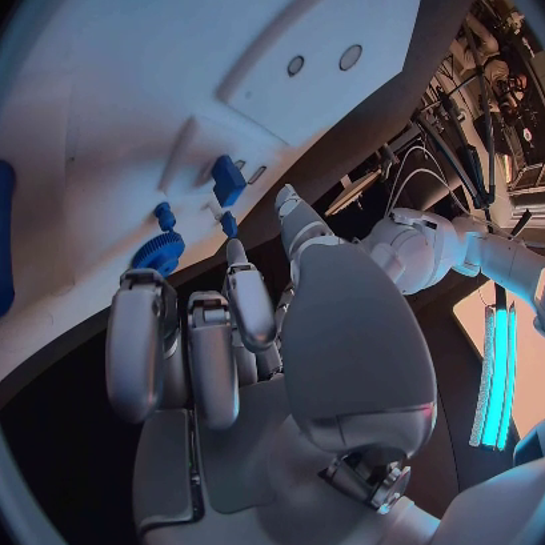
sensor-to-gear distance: 0.158 meters
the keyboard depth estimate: no keyboard in this image
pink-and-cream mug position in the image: not in view
